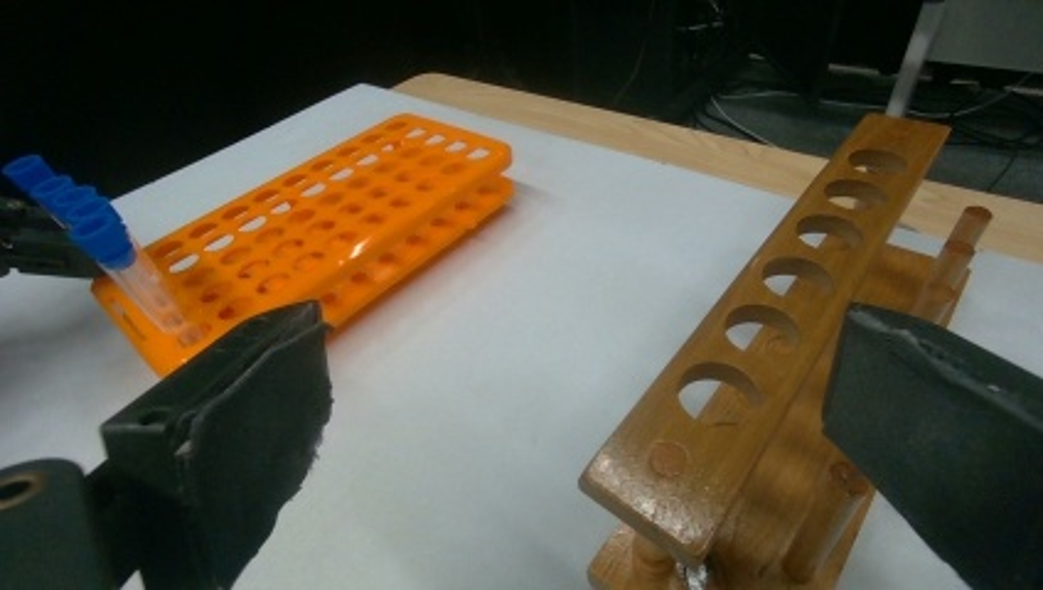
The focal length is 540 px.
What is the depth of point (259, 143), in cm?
53.7
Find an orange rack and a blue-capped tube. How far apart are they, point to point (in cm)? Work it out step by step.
Orange rack: at (328, 234), depth ~ 31.0 cm
Blue-capped tube: at (99, 234), depth ~ 20.7 cm
Offset in the image plane ~ 5.4 cm
Depth offset = 31.0 - 20.7 = 10.3 cm
Straight-line distance = sqrt(offset in the image plane**2 + depth offset**2) = sqrt(5.4**2 + 10.3**2) = 11.6 cm
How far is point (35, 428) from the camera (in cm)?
29.3
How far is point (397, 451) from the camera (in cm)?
25.3
